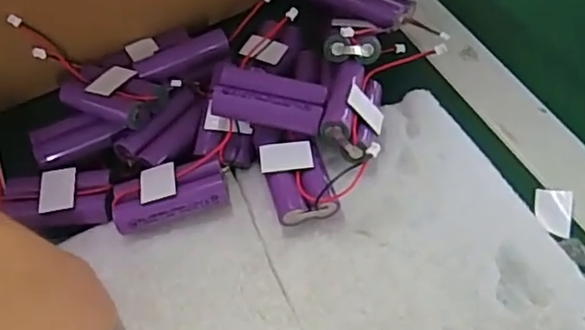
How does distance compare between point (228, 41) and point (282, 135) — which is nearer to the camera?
point (282, 135)

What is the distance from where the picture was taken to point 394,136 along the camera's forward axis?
1.259ft

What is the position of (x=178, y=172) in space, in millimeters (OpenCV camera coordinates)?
(-68, 5, 359)

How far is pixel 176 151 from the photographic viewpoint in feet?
1.236

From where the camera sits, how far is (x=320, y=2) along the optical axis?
43.6 cm

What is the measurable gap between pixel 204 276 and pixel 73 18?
194mm

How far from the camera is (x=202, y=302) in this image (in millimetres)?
327

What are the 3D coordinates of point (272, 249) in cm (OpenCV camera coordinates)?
(-1.1, 4.8, 34.2)

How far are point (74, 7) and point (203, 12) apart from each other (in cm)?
9.5

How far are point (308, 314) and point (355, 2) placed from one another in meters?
0.223

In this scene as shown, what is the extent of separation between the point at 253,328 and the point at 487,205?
15.1 cm

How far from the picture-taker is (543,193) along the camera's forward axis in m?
0.361

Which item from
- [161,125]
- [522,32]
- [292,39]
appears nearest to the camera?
[161,125]

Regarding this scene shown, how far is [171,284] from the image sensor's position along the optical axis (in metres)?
0.335

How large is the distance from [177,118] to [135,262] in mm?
97

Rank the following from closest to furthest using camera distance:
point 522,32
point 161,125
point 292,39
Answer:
point 161,125 < point 292,39 < point 522,32

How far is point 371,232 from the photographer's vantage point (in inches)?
13.63

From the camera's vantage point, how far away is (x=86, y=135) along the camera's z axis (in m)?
0.393

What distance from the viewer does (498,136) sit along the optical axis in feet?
1.286

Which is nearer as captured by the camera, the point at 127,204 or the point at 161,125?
the point at 127,204

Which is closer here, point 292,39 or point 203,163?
point 203,163

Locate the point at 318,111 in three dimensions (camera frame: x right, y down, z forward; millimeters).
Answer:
(15, -32, 365)

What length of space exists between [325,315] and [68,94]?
224 millimetres
